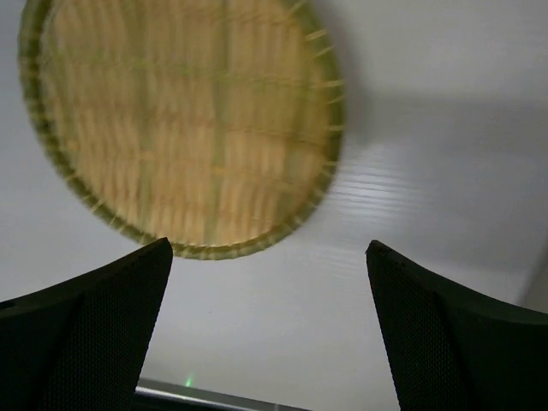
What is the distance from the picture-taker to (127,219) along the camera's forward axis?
0.709 feet

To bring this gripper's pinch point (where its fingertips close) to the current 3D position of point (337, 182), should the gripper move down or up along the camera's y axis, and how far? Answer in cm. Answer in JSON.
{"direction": "up", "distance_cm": 3.1}

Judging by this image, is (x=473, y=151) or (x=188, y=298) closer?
(x=473, y=151)

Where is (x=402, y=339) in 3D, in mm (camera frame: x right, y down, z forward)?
(38, 42, 103)

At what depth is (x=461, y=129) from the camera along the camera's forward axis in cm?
17.3

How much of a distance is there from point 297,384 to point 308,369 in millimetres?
27

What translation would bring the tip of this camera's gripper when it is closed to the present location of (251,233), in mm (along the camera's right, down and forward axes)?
(-13, 0, 60)

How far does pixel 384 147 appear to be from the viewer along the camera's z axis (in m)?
0.185

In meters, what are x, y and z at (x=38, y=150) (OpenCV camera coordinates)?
(-0.165, -0.036, 0.225)

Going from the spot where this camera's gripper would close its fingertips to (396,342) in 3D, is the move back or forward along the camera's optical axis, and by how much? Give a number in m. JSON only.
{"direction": "back", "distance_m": 0.040}

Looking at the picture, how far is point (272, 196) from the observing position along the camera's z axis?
19.6 cm

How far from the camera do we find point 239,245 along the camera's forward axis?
0.700 ft

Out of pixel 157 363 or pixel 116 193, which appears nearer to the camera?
pixel 116 193

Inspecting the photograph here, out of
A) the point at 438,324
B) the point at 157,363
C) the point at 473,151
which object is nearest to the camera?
the point at 438,324

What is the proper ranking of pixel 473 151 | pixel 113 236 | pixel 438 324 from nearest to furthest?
pixel 438 324
pixel 473 151
pixel 113 236

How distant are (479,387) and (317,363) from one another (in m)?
0.240

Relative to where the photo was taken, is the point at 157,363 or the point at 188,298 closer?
the point at 188,298

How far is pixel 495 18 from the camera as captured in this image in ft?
0.486

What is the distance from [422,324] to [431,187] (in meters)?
0.120

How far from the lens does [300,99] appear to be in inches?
6.59

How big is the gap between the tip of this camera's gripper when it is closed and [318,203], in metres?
0.053

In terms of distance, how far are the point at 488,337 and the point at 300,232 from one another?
6.43 inches

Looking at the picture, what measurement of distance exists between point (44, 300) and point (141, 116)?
0.133 meters

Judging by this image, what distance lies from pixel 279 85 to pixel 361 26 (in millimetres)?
47

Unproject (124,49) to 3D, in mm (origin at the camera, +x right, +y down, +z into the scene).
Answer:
(-82, -80, 173)

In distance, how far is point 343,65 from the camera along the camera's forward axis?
0.168 m

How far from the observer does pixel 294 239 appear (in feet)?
0.739
